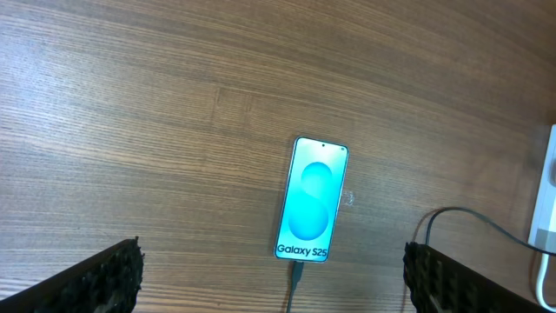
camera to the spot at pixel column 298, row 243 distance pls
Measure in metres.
0.337 m
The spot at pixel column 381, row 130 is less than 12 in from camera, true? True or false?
False
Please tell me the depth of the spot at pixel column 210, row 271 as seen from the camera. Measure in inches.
12.5 in
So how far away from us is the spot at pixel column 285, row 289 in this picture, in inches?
13.5 in
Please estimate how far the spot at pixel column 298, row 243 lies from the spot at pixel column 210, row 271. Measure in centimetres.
10.6 cm
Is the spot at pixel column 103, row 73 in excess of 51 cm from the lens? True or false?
False
